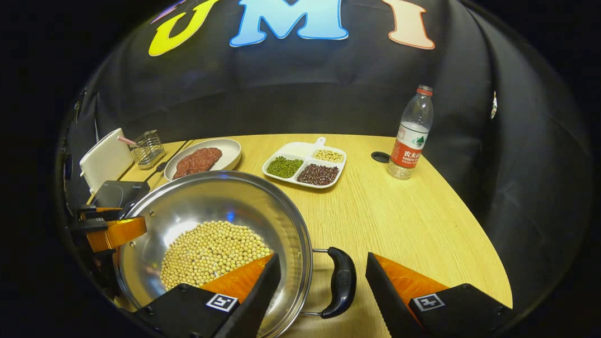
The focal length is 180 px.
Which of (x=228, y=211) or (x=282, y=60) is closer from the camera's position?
(x=228, y=211)

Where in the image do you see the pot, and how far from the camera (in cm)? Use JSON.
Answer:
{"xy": [216, 206], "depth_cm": 26.4}

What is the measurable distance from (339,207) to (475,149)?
71.3cm

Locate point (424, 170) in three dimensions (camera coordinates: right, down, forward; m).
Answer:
(0.315, -0.003, 0.378)

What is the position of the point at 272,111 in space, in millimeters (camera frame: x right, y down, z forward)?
(-94, -209, 545)

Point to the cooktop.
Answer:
(119, 193)

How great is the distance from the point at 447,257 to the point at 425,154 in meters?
0.53

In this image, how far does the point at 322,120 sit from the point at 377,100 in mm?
197

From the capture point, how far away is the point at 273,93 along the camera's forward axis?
0.51 m

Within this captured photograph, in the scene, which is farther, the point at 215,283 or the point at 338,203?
the point at 338,203

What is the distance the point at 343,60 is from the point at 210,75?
423 millimetres

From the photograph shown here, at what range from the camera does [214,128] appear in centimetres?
57.6

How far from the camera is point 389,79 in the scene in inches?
17.82

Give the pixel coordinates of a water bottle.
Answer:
(410, 139)

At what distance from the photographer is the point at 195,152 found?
40.8 centimetres

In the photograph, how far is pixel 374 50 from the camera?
1.329 feet

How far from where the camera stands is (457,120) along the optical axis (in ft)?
1.52

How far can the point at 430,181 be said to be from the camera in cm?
33.4

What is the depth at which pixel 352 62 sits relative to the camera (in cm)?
44.0
